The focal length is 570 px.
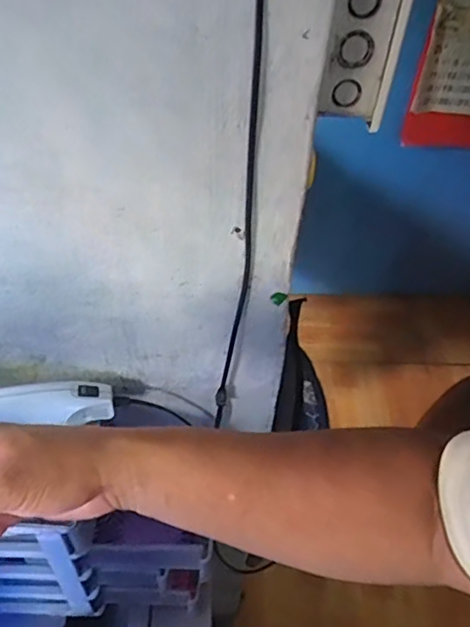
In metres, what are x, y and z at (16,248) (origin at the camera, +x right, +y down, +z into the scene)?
(-0.185, -0.054, 0.479)

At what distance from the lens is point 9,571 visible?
60.4 centimetres

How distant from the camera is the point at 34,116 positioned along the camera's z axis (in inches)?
15.42

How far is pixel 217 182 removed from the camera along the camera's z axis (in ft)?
1.44

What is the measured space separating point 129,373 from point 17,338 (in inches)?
4.68

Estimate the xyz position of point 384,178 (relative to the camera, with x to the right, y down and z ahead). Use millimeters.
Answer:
(400, -358, 1537)

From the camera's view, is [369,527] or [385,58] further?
[385,58]

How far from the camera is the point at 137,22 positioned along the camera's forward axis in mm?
349

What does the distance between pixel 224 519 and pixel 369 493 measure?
0.09 metres

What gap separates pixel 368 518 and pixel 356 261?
153.6 centimetres

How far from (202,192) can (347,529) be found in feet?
0.87

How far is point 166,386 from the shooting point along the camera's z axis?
62.0cm

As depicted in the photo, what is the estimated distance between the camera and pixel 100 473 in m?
0.34

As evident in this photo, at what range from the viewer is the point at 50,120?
15.51 inches

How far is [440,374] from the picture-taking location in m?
1.63

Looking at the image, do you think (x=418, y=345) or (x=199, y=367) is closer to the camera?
(x=199, y=367)

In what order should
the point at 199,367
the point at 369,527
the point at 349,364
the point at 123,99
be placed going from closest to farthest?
the point at 369,527 < the point at 123,99 < the point at 199,367 < the point at 349,364

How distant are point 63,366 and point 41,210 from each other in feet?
0.65

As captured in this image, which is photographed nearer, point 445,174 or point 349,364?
point 445,174

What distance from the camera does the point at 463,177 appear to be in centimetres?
148.3

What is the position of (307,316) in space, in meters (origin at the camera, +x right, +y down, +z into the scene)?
(0.219, 0.012, 1.736)

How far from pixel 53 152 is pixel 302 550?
1.062ft

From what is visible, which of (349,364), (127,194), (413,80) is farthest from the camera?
(349,364)
